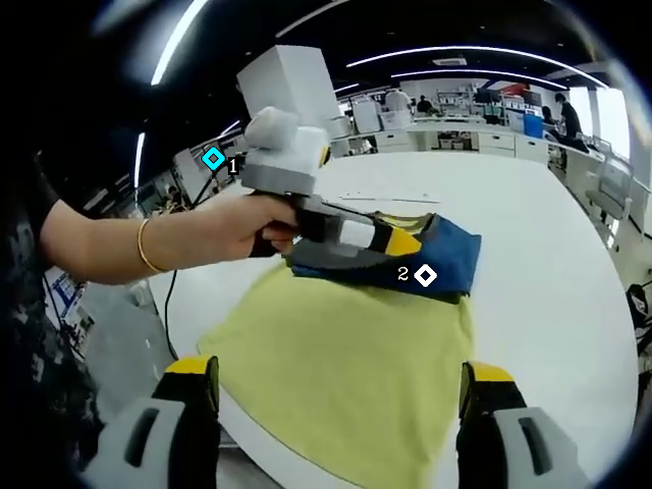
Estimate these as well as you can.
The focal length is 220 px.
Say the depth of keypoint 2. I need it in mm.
Seen from the camera, keypoint 2 lies at a depth of 282 mm.
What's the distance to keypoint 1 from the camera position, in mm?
Along the camera's viewing axis, keypoint 1 is 4921 mm out.
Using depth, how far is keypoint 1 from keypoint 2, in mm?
Measured in 3D, the distance from keypoint 1 to keypoint 2 is 6632 mm.
